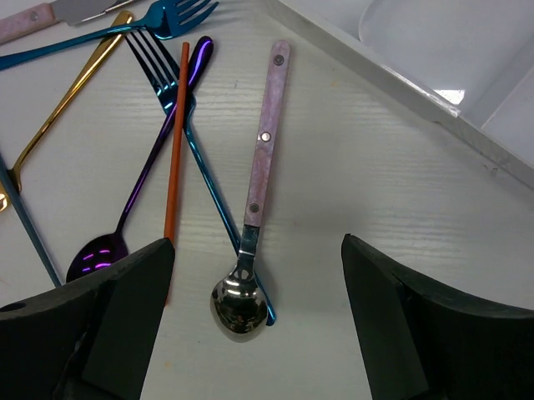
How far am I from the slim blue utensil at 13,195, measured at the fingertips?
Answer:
0.223 m
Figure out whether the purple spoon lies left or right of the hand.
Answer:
left
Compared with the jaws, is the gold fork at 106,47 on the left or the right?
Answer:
left
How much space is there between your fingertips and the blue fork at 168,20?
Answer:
0.160 m
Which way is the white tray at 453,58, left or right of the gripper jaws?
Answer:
right
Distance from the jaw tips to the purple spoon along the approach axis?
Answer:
0.050 m
